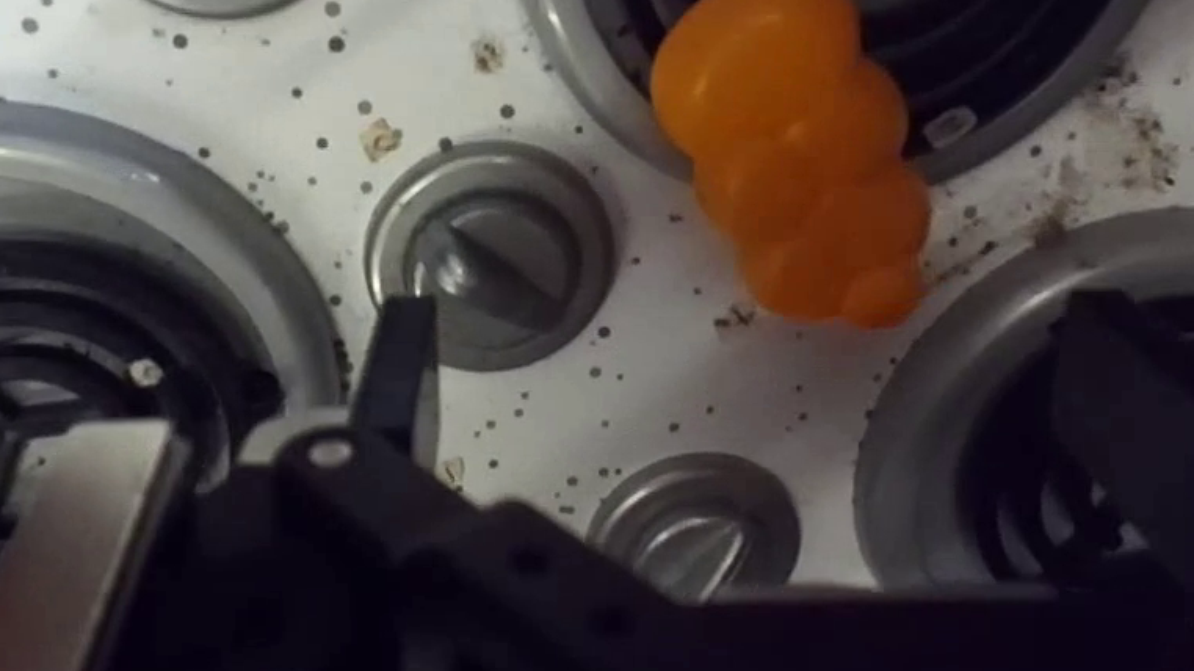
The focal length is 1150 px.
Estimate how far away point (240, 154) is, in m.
0.25
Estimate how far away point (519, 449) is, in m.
0.29
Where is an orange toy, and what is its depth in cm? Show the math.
Location: (793, 149)
Opposite edges: (701, 209), (906, 104)
Size in pixels = √((906 − 701)² + (209 − 104)²) = 230 px
True size ≈ 4.4 cm
Distance = focal length × true size ÷ size in pixels = 1150 × 4.4 ÷ 230 = 22.0 cm
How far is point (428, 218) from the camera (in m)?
0.25
